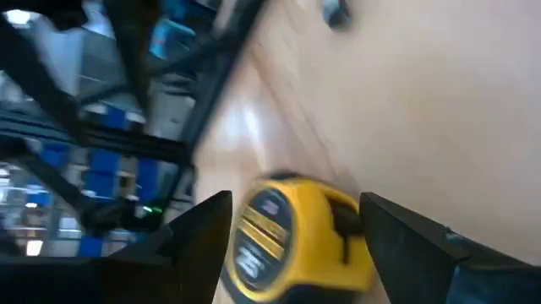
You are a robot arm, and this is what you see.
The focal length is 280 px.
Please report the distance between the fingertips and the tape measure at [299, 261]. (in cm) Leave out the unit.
2.9

